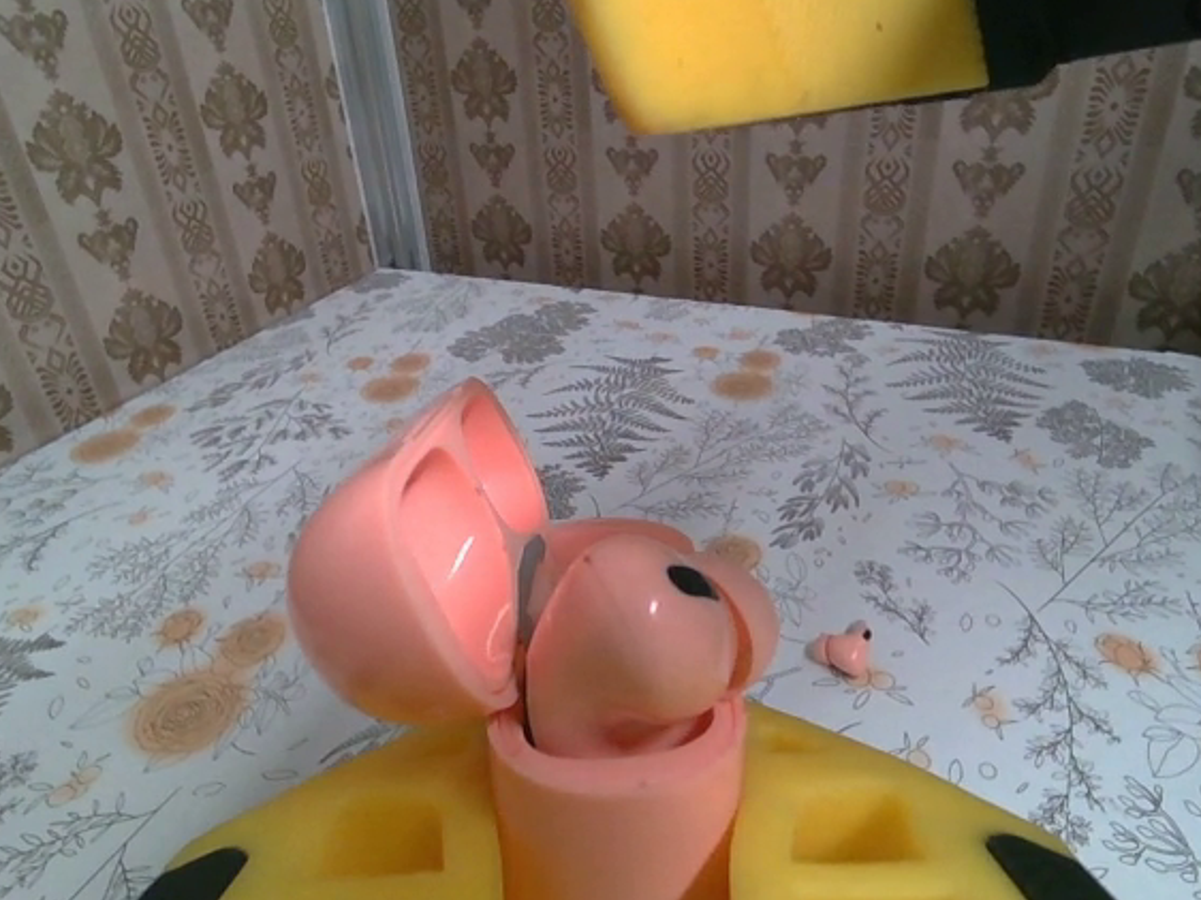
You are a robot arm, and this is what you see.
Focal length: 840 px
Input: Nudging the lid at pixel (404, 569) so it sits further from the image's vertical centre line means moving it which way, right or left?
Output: left
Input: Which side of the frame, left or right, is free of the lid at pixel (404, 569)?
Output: right
